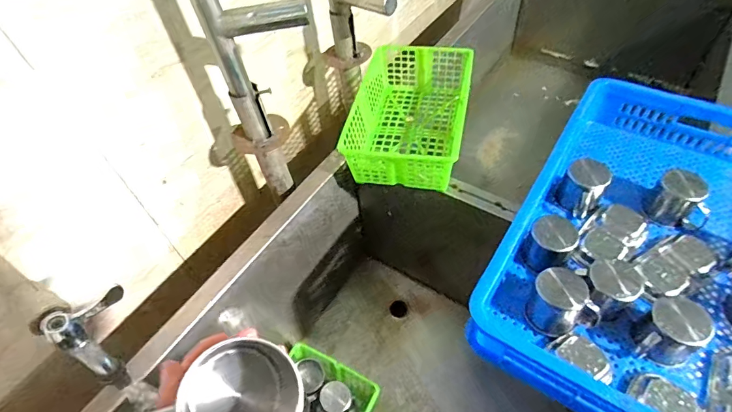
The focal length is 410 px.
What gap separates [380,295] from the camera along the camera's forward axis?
1.047 meters

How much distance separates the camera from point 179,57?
67.4cm

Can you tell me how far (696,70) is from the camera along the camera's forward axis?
115.0cm

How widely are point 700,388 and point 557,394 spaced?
179mm

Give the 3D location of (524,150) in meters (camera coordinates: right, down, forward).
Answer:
(0.478, -0.167, 1.249)

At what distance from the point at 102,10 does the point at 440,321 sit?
0.907m

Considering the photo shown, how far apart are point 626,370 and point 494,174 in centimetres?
76.8

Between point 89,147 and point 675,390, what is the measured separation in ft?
2.805

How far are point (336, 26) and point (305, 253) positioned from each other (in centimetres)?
46.1

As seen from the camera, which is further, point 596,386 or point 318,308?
point 318,308

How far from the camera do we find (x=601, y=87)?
0.763 metres

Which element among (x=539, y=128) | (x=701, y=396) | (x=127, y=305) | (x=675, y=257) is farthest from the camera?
(x=539, y=128)

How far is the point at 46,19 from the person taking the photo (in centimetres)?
50.5

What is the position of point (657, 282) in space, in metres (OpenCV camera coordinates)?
(0.425, 0.112, 0.602)

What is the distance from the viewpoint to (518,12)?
1438 mm

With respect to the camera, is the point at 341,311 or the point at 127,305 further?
the point at 341,311

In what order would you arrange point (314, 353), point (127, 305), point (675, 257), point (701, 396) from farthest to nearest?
point (314, 353) > point (127, 305) > point (675, 257) > point (701, 396)

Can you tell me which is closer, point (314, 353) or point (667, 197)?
point (667, 197)

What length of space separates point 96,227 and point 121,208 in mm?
47

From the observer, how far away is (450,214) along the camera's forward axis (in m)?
0.819

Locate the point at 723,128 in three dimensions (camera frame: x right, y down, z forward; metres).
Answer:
(0.622, -0.134, 0.718)

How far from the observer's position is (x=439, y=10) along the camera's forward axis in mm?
1382

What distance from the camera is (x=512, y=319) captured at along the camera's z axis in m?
0.602
